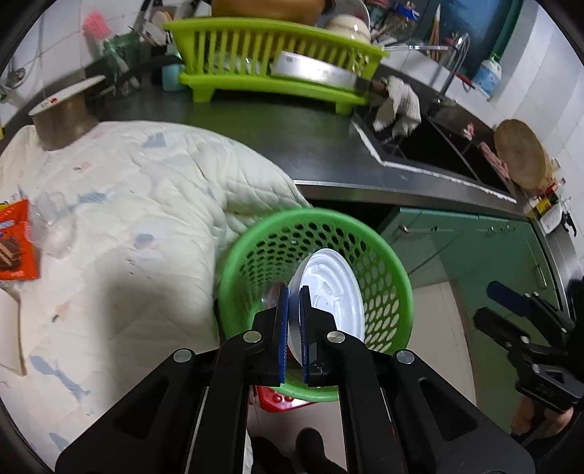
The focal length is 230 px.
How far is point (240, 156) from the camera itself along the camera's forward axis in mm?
270

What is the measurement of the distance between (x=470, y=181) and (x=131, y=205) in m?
0.703

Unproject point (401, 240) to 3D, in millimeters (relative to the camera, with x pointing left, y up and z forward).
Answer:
(-253, -12, 487)

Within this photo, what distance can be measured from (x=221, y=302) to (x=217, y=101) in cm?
37.3

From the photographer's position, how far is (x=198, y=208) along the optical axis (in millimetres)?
219

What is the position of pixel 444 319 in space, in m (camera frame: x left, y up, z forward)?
(-0.888, -0.496, 1.049)

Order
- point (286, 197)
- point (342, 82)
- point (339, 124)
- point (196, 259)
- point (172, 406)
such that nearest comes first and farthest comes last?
1. point (172, 406)
2. point (196, 259)
3. point (286, 197)
4. point (342, 82)
5. point (339, 124)

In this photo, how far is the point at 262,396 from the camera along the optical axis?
379 mm

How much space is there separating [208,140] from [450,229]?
0.584 m

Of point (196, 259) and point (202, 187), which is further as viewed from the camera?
point (202, 187)

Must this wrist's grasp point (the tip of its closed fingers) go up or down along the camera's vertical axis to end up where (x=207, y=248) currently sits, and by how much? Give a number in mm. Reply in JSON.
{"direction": "up", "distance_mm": 22}

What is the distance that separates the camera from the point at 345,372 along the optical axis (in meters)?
0.060

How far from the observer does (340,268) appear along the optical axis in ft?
0.568

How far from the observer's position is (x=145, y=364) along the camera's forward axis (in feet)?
0.415

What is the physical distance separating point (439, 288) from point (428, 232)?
948mm

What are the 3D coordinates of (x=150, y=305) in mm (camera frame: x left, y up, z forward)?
(120, -58, 154)

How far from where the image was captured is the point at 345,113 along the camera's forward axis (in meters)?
0.437

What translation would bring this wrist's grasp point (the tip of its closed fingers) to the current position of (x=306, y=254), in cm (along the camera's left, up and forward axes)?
(-2.4, -0.1, 28.9)

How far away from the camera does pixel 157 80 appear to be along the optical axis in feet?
1.286

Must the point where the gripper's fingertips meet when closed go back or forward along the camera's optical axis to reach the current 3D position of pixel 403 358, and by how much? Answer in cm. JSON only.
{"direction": "back", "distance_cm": 6.9}

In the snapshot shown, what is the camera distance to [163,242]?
18.7 centimetres

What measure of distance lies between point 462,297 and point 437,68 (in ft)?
4.190

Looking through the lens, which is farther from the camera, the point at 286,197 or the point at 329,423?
the point at 329,423

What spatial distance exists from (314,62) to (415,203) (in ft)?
1.001

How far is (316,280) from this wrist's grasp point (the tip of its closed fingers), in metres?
0.026

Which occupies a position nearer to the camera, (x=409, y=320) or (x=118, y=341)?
(x=118, y=341)

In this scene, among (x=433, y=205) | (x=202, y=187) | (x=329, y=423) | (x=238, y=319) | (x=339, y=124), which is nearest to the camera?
(x=202, y=187)
